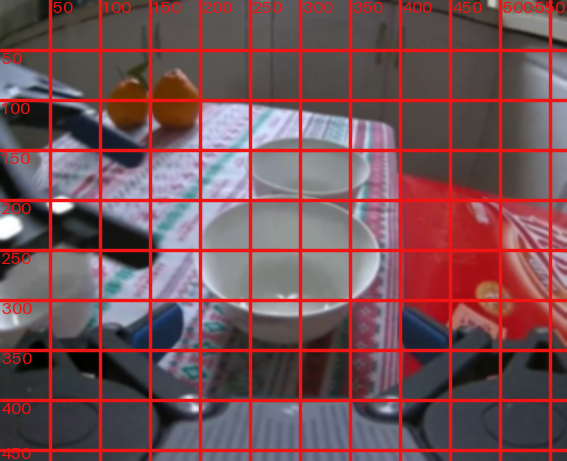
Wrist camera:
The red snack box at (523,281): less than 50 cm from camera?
Yes.
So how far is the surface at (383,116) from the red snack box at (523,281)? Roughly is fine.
90 cm.
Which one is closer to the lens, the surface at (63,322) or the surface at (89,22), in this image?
The surface at (63,322).
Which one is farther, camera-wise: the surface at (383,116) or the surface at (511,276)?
The surface at (383,116).
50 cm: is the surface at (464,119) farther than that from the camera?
Yes.
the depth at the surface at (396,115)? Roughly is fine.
103 cm.
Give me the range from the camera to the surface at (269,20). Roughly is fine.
91 cm.
